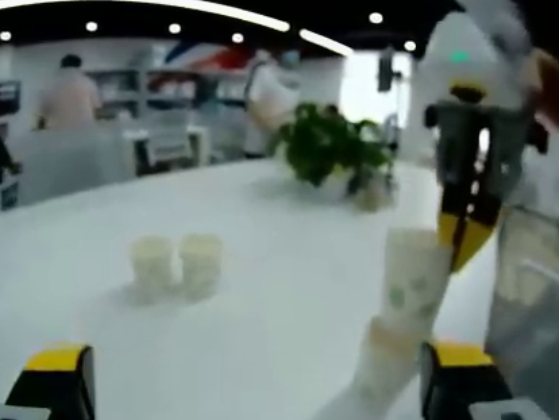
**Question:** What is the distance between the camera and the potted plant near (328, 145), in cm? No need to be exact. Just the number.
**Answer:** 77

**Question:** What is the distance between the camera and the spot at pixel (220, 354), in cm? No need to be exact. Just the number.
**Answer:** 32

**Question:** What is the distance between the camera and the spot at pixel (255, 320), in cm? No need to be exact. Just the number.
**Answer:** 39

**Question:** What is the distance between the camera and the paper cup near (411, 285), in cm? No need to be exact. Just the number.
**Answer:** 21

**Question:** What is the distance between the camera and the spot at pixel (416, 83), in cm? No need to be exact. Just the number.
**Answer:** 481

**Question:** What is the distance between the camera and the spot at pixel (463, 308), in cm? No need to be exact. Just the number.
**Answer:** 42

